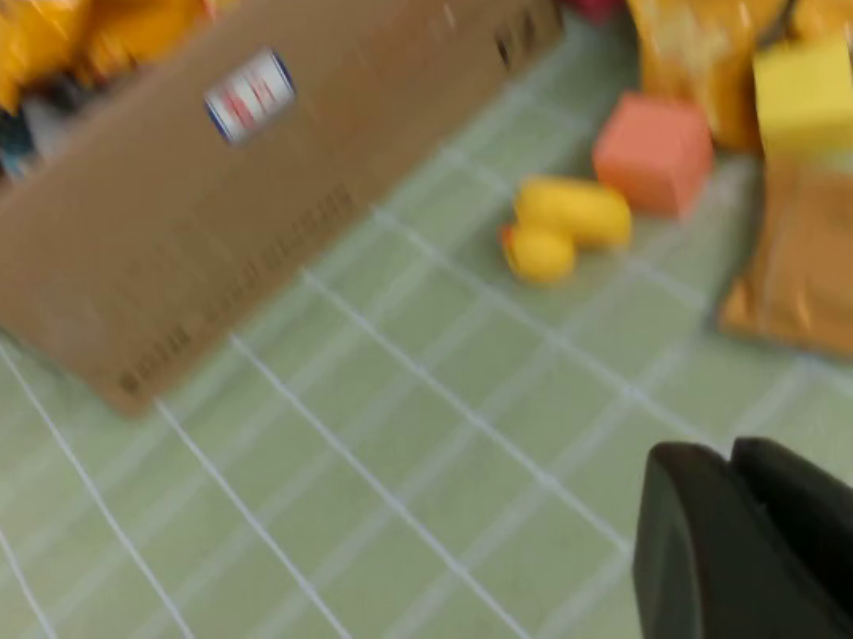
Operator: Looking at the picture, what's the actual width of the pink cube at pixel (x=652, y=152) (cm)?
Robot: 4.8
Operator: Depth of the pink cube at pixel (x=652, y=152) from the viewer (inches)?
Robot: 16.2
